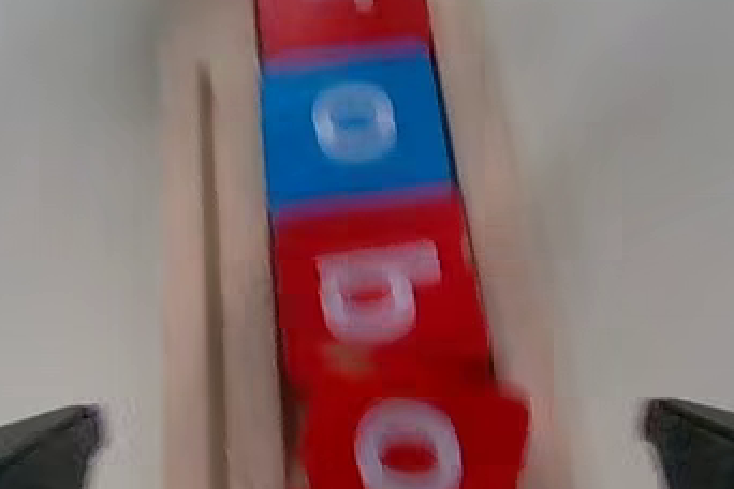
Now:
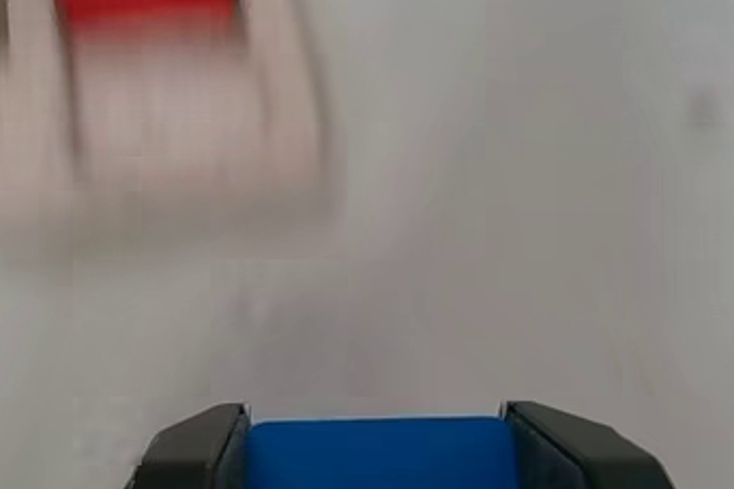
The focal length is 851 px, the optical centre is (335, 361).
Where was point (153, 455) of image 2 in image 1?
on the gripper
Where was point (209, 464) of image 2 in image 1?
on the gripper
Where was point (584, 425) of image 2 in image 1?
on the gripper
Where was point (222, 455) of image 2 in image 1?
on the gripper
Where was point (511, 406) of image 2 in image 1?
on the gripper
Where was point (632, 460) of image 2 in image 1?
on the gripper
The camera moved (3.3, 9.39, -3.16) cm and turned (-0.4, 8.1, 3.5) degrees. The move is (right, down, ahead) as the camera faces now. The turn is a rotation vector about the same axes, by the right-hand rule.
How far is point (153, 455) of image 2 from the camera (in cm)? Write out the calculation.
Same point in image 1: it moves with the camera, so can't triangulate
Depth by eye ≈ 8.1 cm
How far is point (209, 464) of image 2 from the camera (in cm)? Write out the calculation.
Same point in image 1: it moves with the camera, so can't triangulate
Depth by eye ≈ 7.8 cm
